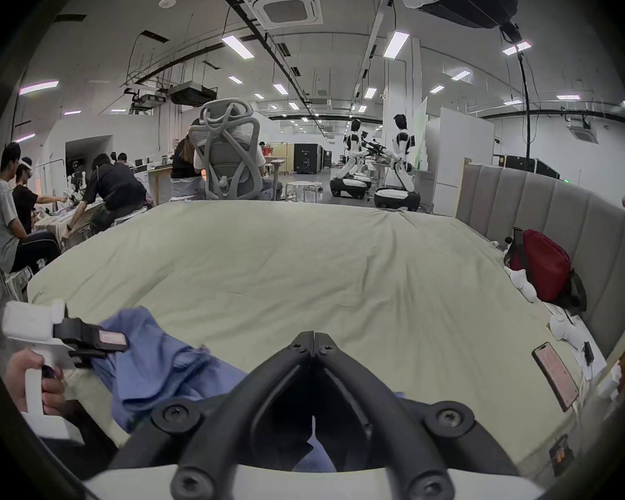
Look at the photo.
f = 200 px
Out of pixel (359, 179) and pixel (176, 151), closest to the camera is pixel (176, 151).
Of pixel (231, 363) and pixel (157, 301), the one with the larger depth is pixel (157, 301).
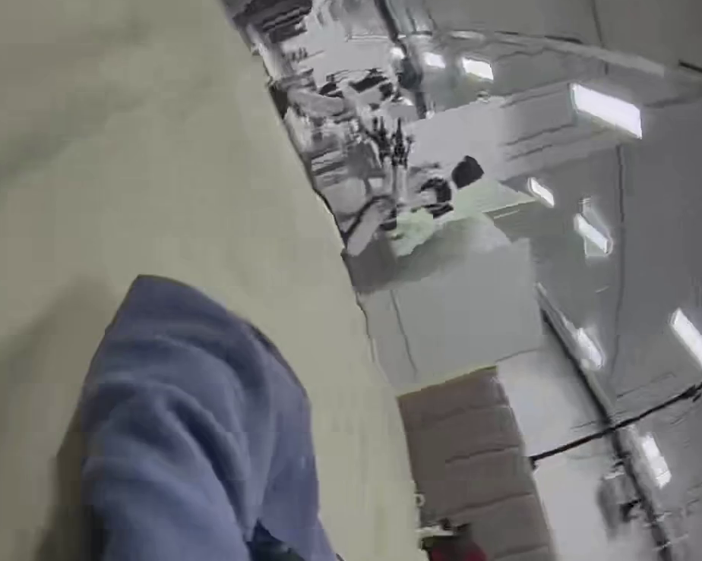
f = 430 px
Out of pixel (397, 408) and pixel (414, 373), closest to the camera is pixel (397, 408).
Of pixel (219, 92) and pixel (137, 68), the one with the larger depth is pixel (219, 92).
